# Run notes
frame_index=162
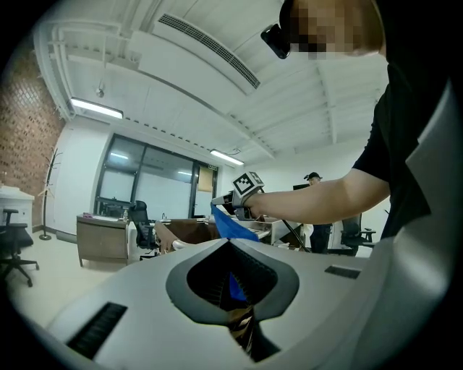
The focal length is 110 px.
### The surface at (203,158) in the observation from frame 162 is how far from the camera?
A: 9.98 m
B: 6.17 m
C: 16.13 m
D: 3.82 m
D

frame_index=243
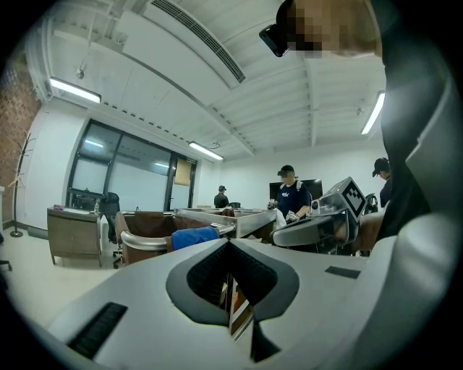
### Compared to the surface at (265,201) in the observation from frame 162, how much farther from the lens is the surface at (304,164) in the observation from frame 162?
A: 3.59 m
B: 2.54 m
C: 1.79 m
B

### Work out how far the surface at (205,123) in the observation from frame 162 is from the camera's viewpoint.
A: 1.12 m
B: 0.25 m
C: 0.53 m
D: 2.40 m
D

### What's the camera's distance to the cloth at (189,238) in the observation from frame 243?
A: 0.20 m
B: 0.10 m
A

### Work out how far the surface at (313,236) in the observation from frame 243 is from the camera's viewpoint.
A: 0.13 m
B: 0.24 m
A

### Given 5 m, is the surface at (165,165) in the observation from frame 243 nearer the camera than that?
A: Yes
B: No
A

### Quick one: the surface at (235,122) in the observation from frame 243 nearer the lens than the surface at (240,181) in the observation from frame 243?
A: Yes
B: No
A

